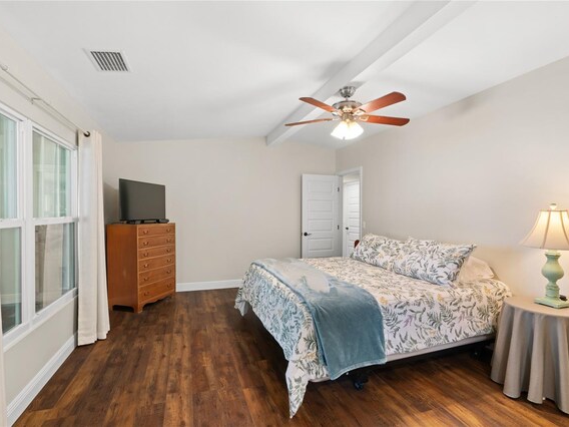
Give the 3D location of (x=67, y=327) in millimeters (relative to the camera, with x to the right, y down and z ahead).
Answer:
(-2008, 1052, 2804)

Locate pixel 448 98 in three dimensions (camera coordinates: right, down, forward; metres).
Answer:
(1.74, -1.22, 3.25)

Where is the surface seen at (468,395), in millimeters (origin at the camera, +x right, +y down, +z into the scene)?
(1324, 1311, 2205)

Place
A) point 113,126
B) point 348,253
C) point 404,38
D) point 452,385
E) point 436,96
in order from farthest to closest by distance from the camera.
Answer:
point 348,253, point 113,126, point 436,96, point 452,385, point 404,38

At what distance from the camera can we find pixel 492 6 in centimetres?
183

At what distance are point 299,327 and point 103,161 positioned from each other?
11.3 ft

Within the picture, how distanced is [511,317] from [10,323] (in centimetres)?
356

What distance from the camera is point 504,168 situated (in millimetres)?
2827

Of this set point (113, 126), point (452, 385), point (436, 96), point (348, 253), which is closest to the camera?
point (452, 385)

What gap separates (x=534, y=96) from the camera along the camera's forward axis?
8.48 feet

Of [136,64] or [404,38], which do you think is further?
[136,64]

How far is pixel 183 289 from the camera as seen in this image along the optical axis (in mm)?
5000

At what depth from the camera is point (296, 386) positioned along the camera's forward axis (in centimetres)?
192

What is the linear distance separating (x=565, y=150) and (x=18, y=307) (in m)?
4.19

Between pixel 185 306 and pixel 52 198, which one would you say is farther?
pixel 185 306

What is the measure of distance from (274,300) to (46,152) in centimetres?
232

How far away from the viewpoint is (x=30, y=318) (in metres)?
2.16

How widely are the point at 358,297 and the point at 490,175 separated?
1851 mm

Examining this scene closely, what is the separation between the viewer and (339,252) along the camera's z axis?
233 inches

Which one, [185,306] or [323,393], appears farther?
[185,306]

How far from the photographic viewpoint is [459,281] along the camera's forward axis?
9.16 ft

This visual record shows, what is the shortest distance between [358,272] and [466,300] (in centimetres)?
102

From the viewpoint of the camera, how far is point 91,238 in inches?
118
